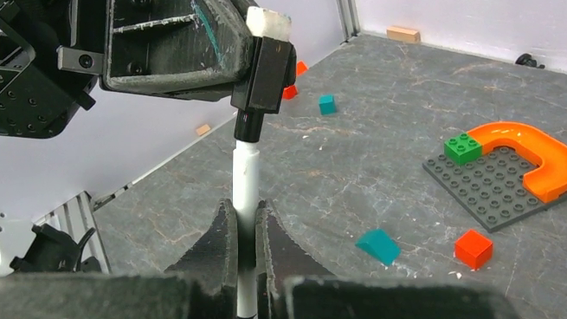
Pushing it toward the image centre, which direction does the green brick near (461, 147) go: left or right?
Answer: left
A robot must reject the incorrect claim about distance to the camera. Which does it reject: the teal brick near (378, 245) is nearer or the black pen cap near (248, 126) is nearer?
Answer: the teal brick is nearer
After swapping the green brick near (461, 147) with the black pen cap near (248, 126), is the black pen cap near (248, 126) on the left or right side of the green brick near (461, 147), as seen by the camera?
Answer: right
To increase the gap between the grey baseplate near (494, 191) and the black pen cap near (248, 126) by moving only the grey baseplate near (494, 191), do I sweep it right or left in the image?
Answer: right
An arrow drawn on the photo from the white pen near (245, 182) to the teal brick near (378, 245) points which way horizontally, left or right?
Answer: right
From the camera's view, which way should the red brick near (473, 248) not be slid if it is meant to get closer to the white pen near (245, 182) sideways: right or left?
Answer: right
